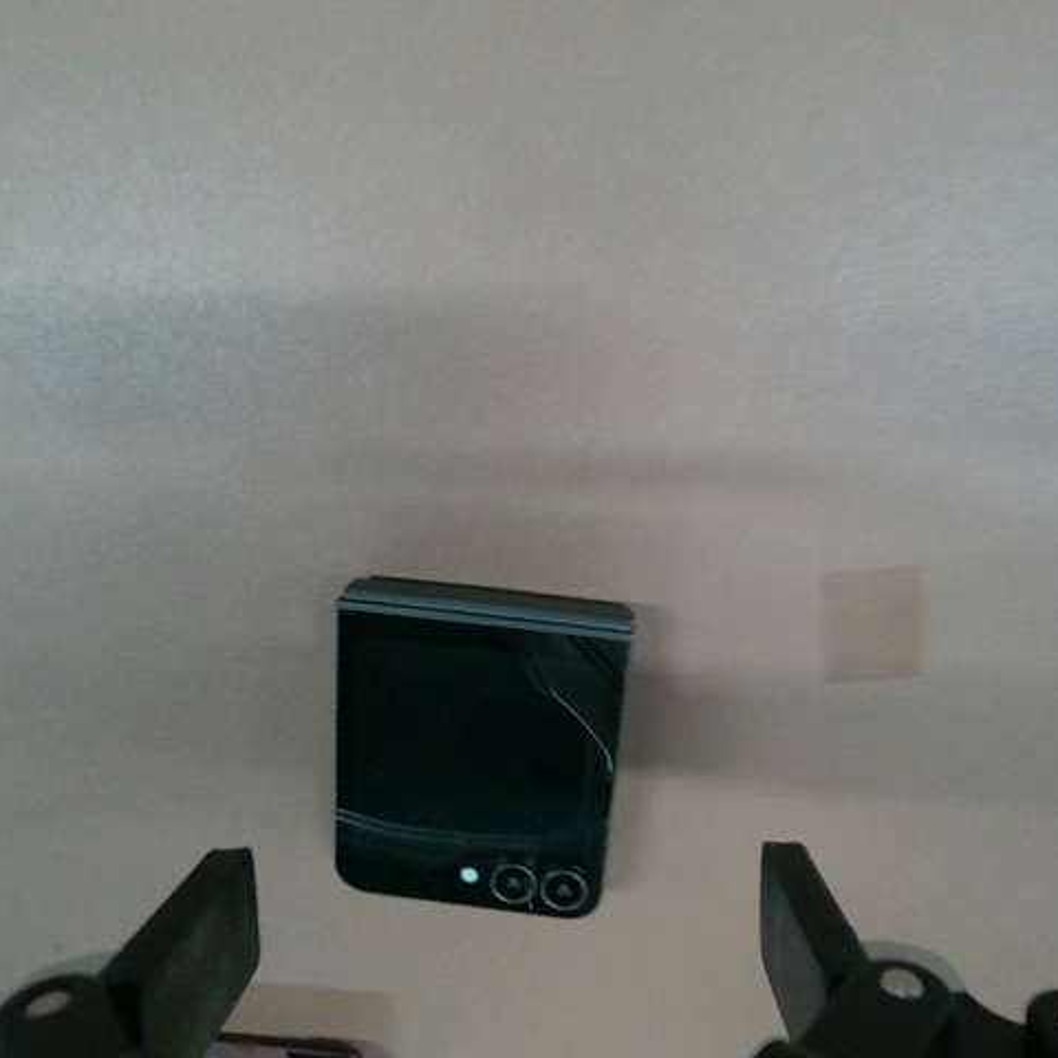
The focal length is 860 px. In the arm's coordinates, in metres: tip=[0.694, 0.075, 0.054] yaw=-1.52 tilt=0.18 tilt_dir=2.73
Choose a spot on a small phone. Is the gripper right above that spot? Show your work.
Small phone: pixel (479, 695)
Going straight down, the gripper lands at: (540, 743)
Gap right in the picture: about -0.015 m
Gap up in the picture: about 0.013 m
Picture right, in the arm's axes = (cos(yaw), sin(yaw)) = (cos(-1.52), sin(-1.52)) = (0.051, -0.999)
Picture up, in the arm's axes = (-sin(yaw), cos(yaw)) = (0.999, 0.051)
Move = gap right * picture right + gap up * picture up = -0.015 * (0.051, -0.999) + 0.013 * (0.999, 0.051) = (0.012, 0.016) m
Goal = tip + move = (0.694, 0.075) + (0.012, 0.016) = (0.706, 0.091) m
Length of the move = sqrt(0.012^2 + 0.016^2) = 0.02000 m
Lined up (within 0.02 m)? 0.02000 >= 0.02, so no
